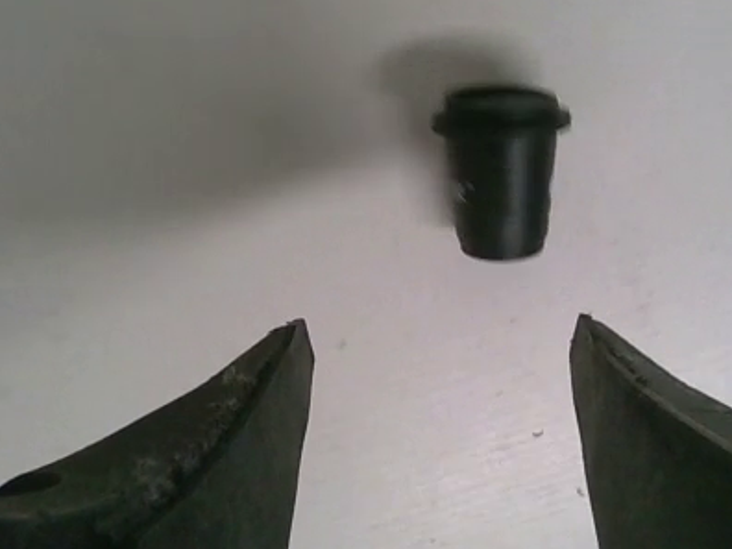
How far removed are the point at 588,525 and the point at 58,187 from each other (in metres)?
0.196

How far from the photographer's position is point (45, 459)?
22.5cm

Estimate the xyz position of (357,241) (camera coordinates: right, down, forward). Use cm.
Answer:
(-0.2, -1.0, 21.3)

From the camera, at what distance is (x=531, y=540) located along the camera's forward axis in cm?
24.0

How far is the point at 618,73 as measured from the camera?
0.204 meters

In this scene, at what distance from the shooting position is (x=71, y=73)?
7.80 inches

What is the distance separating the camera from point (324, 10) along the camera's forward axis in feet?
0.646

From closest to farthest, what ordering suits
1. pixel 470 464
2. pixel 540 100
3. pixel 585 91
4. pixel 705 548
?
1. pixel 705 548
2. pixel 540 100
3. pixel 585 91
4. pixel 470 464

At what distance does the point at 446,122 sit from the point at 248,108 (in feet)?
0.186

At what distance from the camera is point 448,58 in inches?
7.93

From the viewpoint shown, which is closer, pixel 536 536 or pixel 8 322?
pixel 8 322

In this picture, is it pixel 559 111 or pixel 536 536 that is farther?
pixel 536 536

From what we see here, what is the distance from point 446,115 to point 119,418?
13.2 centimetres

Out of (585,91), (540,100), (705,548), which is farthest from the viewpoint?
(585,91)

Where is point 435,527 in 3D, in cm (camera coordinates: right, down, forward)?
(2.3, 8.1, 23.7)

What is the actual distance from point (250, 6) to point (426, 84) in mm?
53

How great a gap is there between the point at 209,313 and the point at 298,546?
82mm

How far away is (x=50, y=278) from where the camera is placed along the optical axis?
0.212 meters

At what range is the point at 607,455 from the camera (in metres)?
0.119

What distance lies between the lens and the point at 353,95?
0.203 metres

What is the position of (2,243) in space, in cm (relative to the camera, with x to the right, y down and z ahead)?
(-10.2, -0.9, 20.8)

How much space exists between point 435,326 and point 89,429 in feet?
0.355

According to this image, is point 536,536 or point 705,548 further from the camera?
point 536,536
